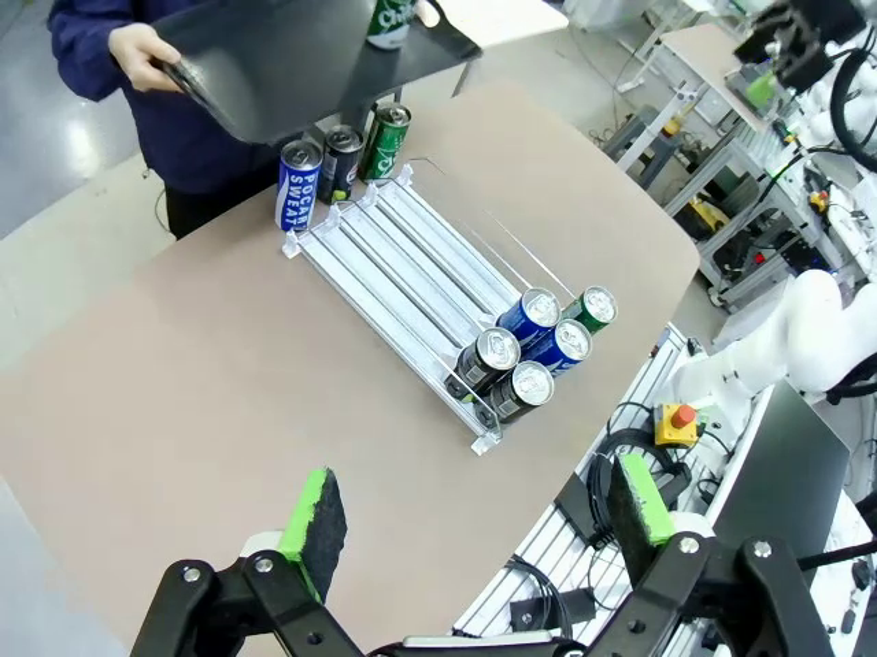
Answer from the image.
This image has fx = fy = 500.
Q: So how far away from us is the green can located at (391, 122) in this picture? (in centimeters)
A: about 63.2 cm
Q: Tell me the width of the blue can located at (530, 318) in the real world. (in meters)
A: about 0.065 m
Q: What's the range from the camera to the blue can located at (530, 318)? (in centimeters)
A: about 55.5 cm
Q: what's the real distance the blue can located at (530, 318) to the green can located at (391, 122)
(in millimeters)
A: about 328 mm
